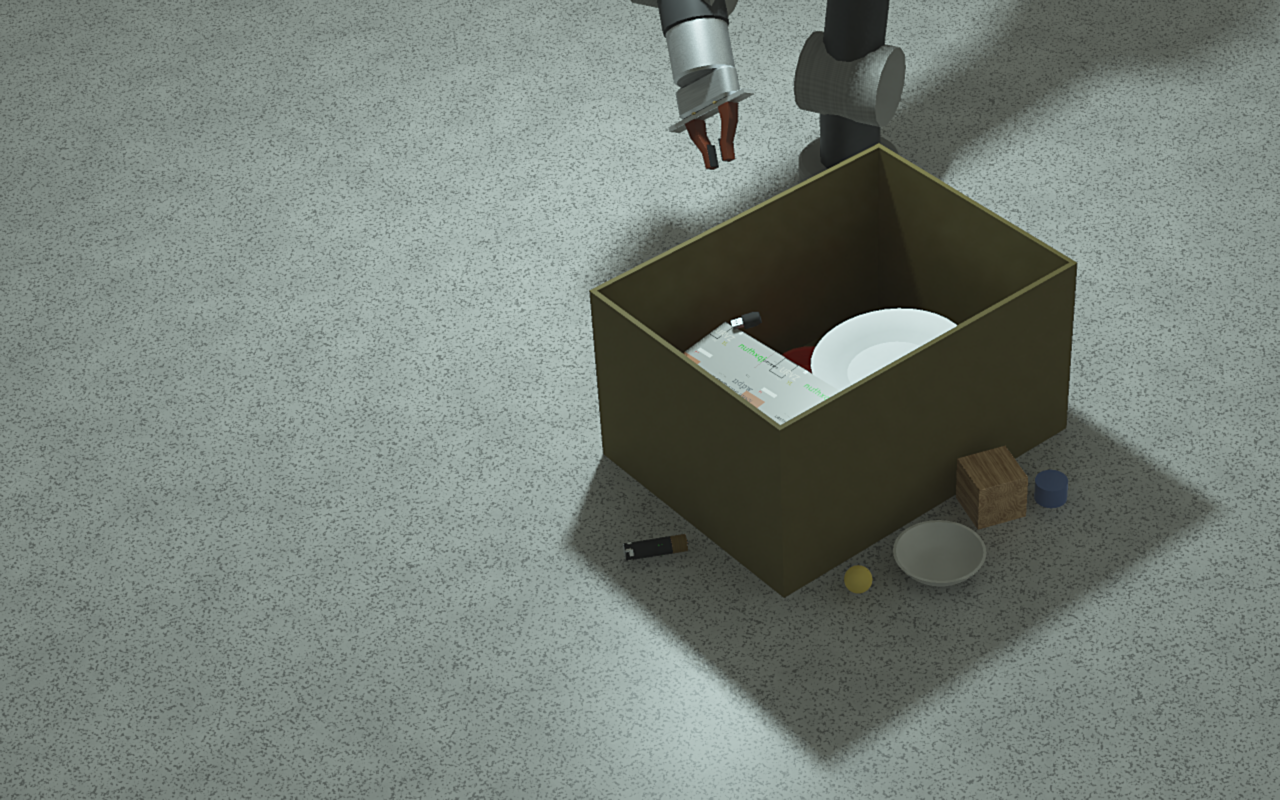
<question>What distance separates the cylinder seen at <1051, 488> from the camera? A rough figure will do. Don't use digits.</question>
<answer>Nine feet.</answer>
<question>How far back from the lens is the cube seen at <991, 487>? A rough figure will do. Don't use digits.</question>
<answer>Eight feet.</answer>
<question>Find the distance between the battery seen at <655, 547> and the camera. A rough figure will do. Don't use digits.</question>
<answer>Nine feet.</answer>
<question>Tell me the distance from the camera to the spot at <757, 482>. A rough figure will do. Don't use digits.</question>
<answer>Eight feet.</answer>
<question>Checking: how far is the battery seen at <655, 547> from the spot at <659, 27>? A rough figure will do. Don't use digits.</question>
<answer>Three feet.</answer>
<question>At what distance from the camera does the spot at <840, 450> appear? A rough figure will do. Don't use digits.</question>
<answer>Eight feet.</answer>
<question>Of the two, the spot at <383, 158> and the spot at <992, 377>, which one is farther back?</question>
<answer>The spot at <383, 158>.</answer>
